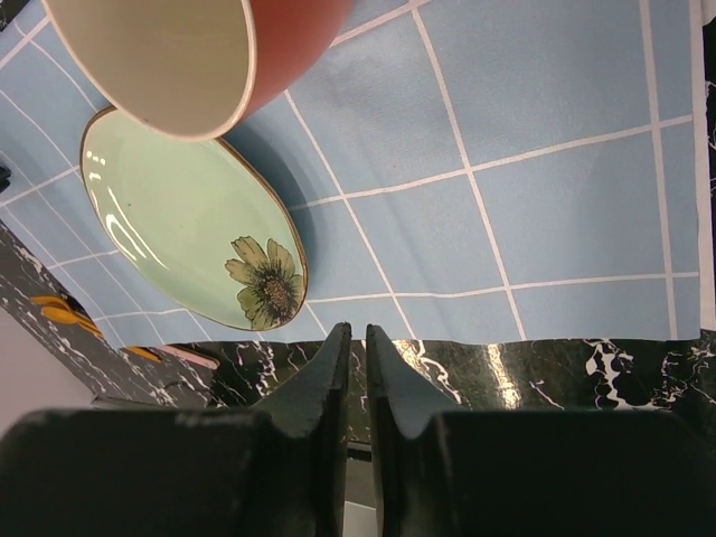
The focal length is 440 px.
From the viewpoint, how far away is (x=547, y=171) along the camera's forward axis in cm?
21.5

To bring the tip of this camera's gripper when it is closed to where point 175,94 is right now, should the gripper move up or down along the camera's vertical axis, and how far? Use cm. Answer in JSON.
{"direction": "up", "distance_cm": 8.7}

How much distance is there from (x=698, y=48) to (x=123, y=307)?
0.55 metres

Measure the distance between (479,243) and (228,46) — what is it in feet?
0.54

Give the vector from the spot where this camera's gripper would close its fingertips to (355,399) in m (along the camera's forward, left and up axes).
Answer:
(0.286, 0.005, -0.106)

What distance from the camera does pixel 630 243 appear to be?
0.726 ft

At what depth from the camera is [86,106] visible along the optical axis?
31.6 cm

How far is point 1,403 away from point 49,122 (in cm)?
63.9

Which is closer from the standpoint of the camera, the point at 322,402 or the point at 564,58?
the point at 322,402

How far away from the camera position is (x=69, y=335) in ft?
2.14

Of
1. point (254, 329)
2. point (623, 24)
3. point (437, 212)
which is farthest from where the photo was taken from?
point (254, 329)

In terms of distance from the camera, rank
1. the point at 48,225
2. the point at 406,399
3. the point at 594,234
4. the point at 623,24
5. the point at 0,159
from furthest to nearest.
the point at 48,225 → the point at 0,159 → the point at 594,234 → the point at 623,24 → the point at 406,399

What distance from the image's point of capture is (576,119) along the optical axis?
7.68 inches

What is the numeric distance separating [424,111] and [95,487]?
219 millimetres

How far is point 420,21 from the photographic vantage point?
0.641ft

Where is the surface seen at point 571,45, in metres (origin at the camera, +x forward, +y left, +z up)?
(0.178, -0.086, 0.094)

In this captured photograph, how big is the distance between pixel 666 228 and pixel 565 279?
0.06 meters

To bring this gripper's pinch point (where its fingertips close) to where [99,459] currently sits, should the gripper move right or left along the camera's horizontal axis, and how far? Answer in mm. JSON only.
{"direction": "left", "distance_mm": 18}

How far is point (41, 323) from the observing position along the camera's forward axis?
2.209 feet

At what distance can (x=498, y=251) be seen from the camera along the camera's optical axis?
0.26m

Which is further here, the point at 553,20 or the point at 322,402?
the point at 553,20

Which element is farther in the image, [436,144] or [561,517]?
[436,144]

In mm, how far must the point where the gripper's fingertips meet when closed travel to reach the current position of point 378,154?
130

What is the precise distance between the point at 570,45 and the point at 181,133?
15.8cm

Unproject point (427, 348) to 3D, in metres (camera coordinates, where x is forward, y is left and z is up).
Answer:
(0.341, -0.051, -0.058)

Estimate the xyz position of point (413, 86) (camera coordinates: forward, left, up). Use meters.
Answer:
(0.215, -0.025, 0.092)

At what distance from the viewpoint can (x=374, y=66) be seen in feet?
0.71
